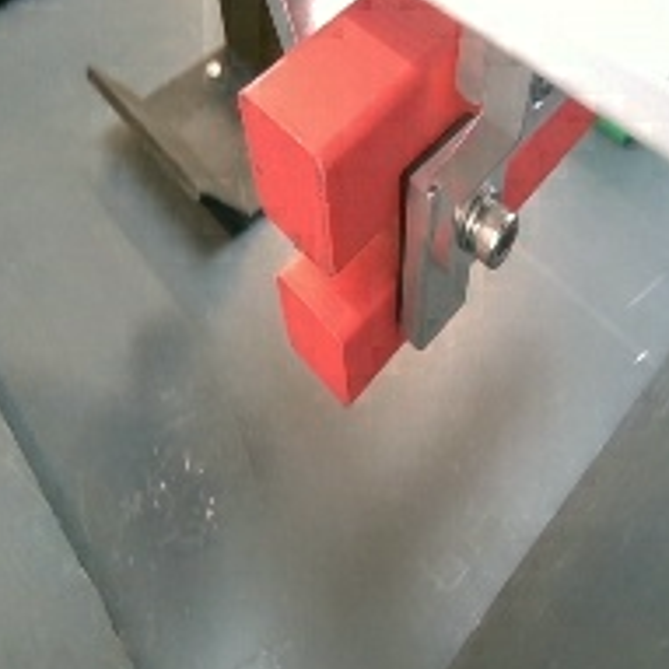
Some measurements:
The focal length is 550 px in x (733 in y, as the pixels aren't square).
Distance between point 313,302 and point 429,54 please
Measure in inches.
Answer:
My estimate is 1.9 inches.
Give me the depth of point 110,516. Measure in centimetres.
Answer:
Somewhere near 24.7 centimetres.
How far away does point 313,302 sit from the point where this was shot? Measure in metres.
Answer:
About 0.128 metres.
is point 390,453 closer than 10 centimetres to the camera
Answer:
no
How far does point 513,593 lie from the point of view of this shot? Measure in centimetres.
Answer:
Somewhere near 20.8 centimetres.
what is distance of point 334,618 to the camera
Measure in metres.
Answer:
Close to 0.220 metres.
